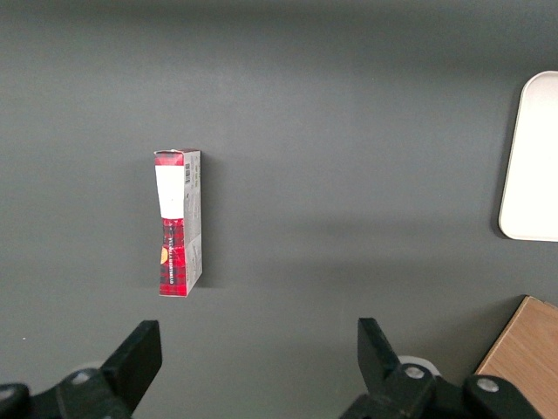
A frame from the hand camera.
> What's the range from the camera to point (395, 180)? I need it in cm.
53.2 cm
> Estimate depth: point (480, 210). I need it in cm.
54.5 cm
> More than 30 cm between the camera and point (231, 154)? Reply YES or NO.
YES
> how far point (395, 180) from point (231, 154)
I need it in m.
0.260 m
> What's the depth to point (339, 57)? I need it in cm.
49.5 cm
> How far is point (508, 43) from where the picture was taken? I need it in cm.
49.3 cm
